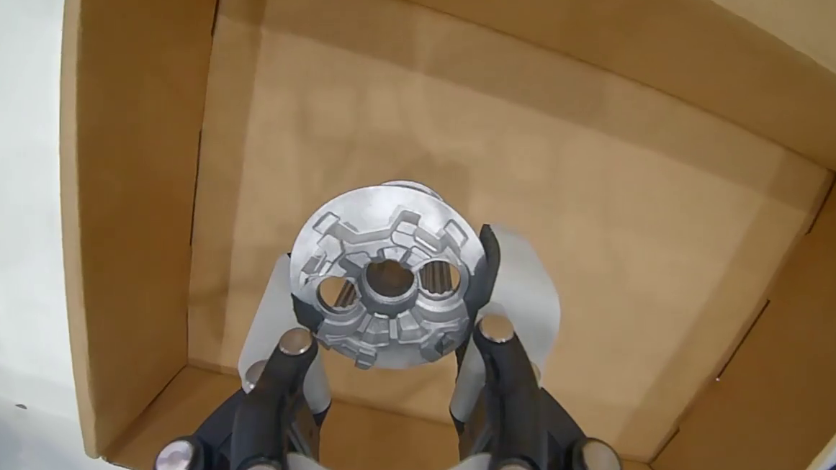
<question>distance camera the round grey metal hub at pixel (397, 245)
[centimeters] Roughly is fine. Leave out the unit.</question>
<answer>10</answer>
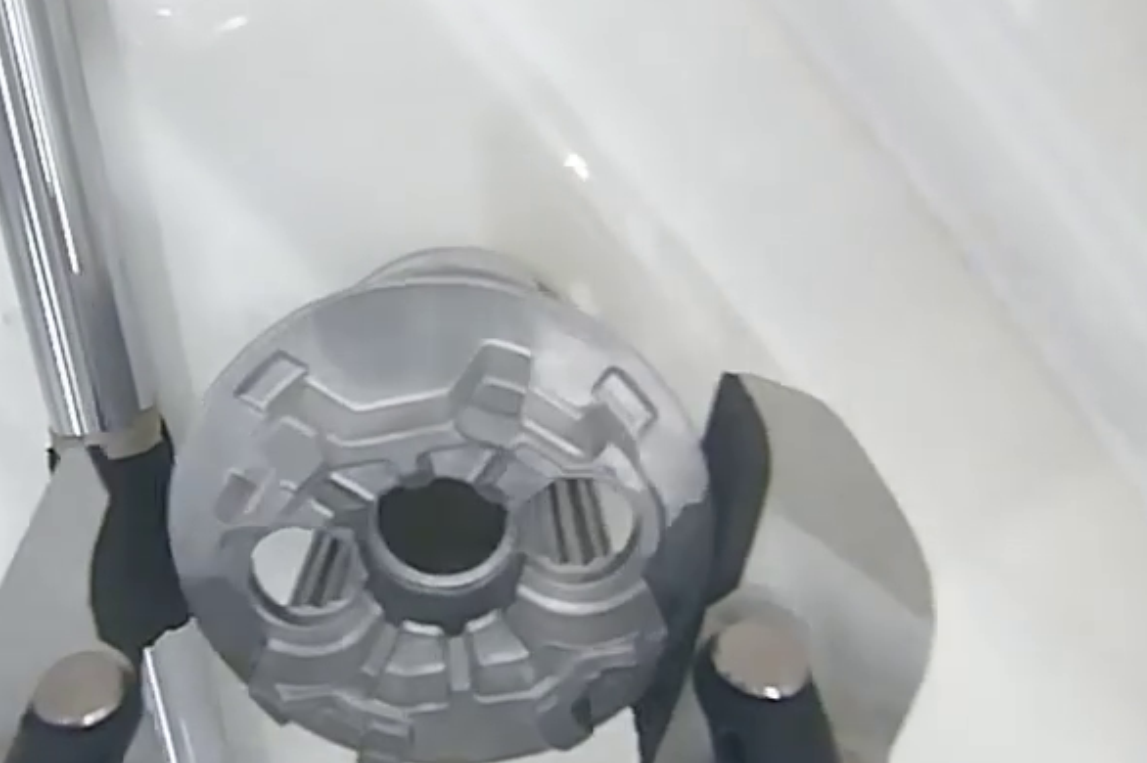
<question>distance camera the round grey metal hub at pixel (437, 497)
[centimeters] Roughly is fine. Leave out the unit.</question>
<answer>11</answer>
